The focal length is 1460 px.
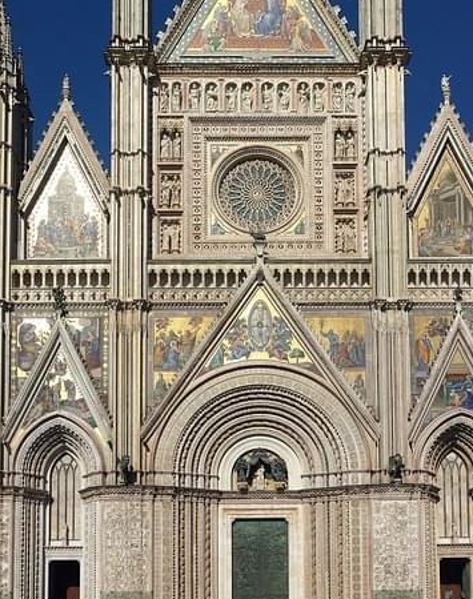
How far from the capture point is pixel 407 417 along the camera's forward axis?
4078cm

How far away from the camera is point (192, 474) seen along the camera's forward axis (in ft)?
136

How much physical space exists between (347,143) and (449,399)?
838 centimetres

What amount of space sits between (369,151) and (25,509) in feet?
46.5

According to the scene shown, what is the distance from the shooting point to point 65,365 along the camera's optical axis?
4139cm

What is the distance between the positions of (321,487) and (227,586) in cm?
388

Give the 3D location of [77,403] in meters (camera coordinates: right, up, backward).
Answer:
(-4.45, -2.93, -41.23)

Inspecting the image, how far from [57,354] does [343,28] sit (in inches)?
513

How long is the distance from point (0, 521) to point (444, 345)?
1326cm

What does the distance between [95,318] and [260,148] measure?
7.18 m

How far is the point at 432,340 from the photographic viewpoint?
41577 mm

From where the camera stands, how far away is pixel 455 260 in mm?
42059

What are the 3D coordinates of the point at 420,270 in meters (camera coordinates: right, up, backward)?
(5.30, 0.83, -42.09)

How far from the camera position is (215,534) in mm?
41889

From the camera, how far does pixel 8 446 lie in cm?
4105

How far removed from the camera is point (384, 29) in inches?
1697

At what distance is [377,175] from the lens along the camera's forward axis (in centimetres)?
4209

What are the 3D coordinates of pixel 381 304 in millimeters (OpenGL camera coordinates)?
(4106, -132, -41294)
